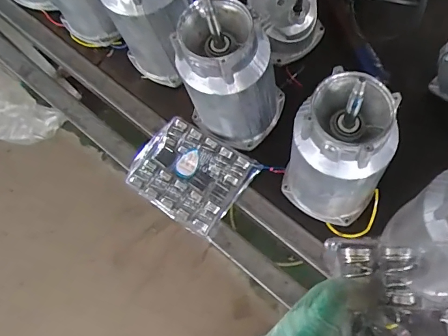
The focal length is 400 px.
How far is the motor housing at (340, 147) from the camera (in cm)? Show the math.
Opposite edges: (374, 77), (304, 213)
True size ≈ 19.0 cm
Size in pixels = √((374 − 304)² + (213 − 77)²) = 153 px
Distance = focal length × true size / size in pixels = 400 × 19.0 / 153 = 49.7 cm
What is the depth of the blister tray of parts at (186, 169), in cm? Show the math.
Opposite edges: (147, 142), (232, 206)
True size ≈ 16.0 cm
Size in pixels = √((232 − 147)² + (206 − 142)²) = 106 px
Distance = focal length × true size / size in pixels = 400 × 16.0 / 106 = 60.4 cm
